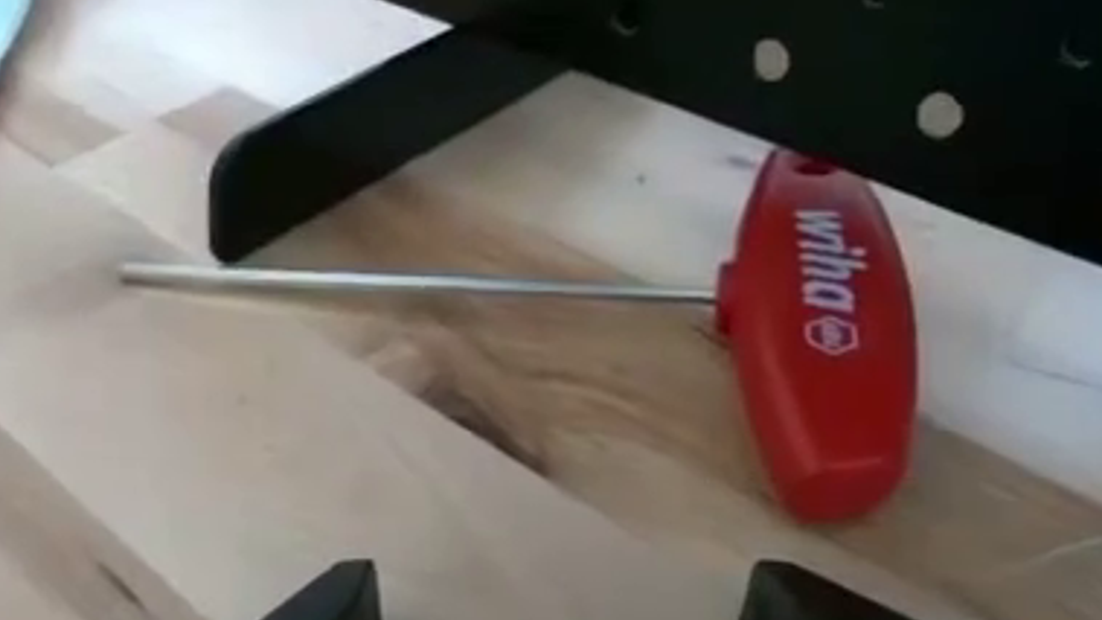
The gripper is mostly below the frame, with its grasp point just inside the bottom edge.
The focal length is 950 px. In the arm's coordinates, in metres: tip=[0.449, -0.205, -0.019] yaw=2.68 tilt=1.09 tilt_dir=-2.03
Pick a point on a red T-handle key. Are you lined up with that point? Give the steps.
Red T-handle key: at (818, 342)
Where the gripper would land if lowered straight down: (573, 606)
Gap right in the picture ≈ 0.029 m
Gap up in the picture ≈ 0.025 m
Picture right, in the arm's axes = (cos(yaw), sin(yaw)) = (cos(2.68), sin(2.68)) = (-0.895, 0.445)
Picture up, in the arm's axes = (-sin(yaw), cos(yaw)) = (-0.445, -0.895)
Move = gap right * picture right + gap up * picture up = 0.029 * (-0.895, 0.445) + 0.025 * (-0.445, -0.895) = (-0.037, -0.009) m
Goal = tip + move = (0.449, -0.205) + (-0.037, -0.009) = (0.412, -0.214) m
Distance to move = sqrt((-0.037)^2 + (-0.009)^2) = 0.038 m
Lined up (within 0.02 m)? 0.038 >= 0.02, so no
